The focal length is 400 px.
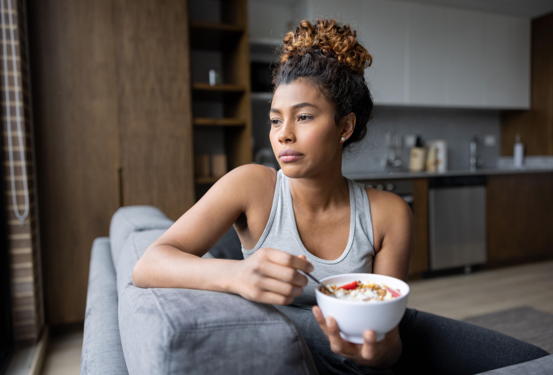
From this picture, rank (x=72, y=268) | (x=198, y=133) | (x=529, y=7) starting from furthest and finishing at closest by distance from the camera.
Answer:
(x=529, y=7) > (x=198, y=133) > (x=72, y=268)

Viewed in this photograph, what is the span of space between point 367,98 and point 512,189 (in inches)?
131

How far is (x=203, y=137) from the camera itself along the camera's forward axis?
3355 millimetres

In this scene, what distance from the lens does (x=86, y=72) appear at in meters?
2.54

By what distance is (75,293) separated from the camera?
2.57 meters

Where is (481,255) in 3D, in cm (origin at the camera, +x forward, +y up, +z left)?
(362, -62, -188)

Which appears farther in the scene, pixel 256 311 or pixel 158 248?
pixel 158 248

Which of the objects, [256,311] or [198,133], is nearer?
[256,311]

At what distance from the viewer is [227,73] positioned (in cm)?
331

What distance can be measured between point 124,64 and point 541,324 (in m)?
3.10

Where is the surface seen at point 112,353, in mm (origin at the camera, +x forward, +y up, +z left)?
(713, -298, 296)

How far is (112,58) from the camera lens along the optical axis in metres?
2.58

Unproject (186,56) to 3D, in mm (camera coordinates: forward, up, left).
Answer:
(2699, 888, 613)

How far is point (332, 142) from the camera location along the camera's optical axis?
3.08ft

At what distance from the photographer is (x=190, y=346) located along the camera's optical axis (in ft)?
1.49

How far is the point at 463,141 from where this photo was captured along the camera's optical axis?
173 inches

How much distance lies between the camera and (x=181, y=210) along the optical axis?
8.98 feet

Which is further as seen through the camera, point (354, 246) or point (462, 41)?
point (462, 41)

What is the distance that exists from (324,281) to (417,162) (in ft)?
12.0

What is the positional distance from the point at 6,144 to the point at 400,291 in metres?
2.23

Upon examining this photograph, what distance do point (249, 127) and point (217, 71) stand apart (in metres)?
0.56

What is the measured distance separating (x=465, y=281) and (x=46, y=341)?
10.3 ft

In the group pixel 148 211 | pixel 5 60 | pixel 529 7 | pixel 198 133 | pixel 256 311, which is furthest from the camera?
pixel 529 7
